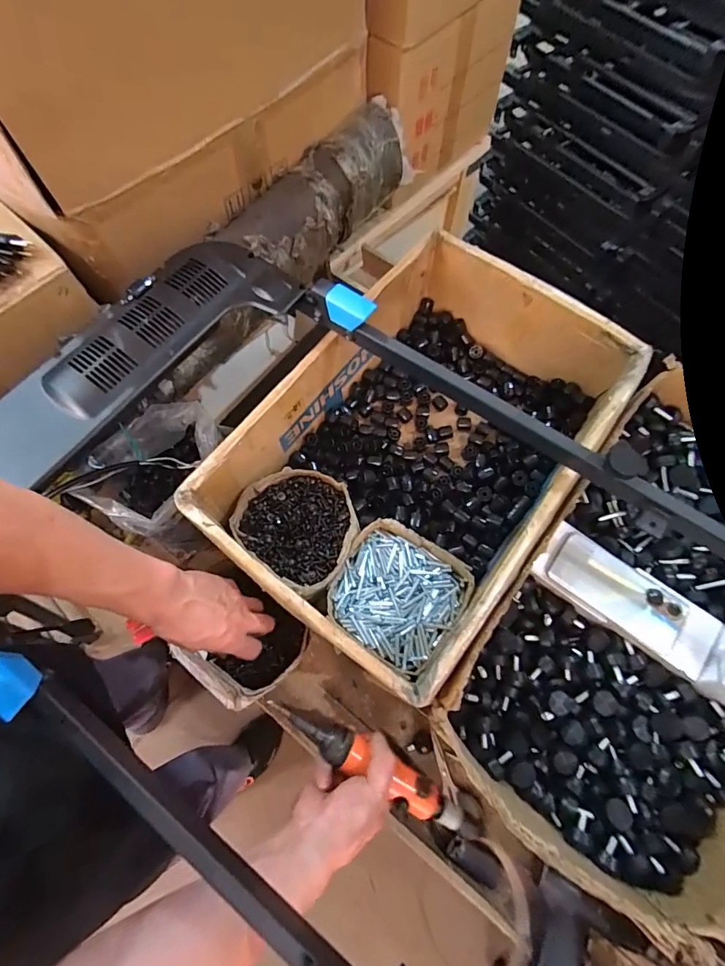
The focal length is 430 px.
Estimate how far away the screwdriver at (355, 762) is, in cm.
48.2
